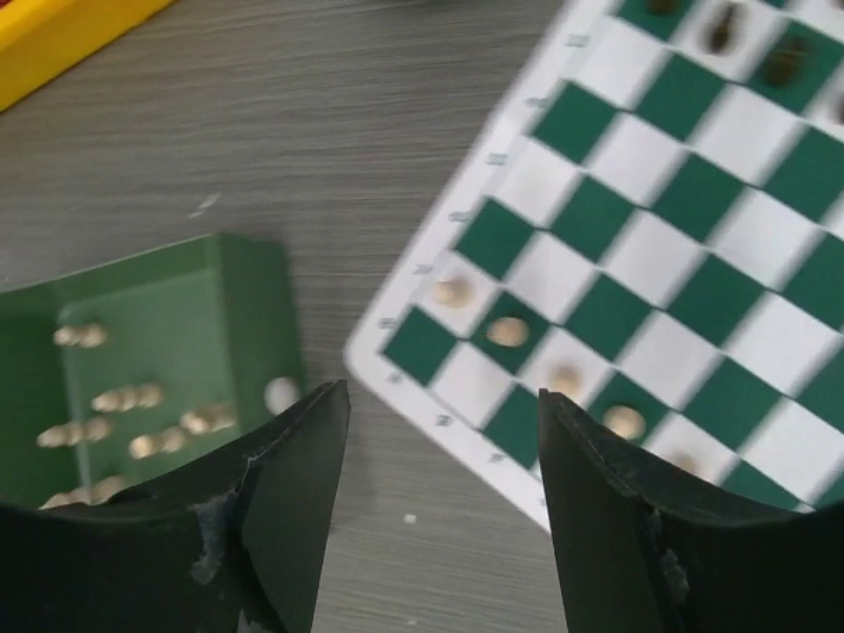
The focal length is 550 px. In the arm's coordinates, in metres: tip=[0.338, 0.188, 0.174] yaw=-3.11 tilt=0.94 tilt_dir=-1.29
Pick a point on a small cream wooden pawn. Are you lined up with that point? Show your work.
Small cream wooden pawn: at (508, 332)
Where the gripper would land if lowered straight down: (534, 375)
Gap right in the picture ≈ -0.012 m
Gap up in the picture ≈ 0.022 m
Picture right, in the arm's axes = (cos(yaw), sin(yaw)) = (cos(-3.11), sin(-3.11)) = (-1.000, -0.032)
Picture up, in the arm's axes = (-sin(yaw), cos(yaw)) = (0.032, -1.000)
Move = gap right × picture right + gap up × picture up = -0.012 × (-1.000, -0.032) + 0.022 × (0.032, -1.000) = (0.013, -0.022) m
Goal = tip + move = (0.338, 0.188) + (0.013, -0.022) = (0.351, 0.166) m
Distance to move = √(0.013² + (-0.022)²) = 0.026 m
Lined up (within 0.02 m)? 0.026 ≥ 0.02, so no
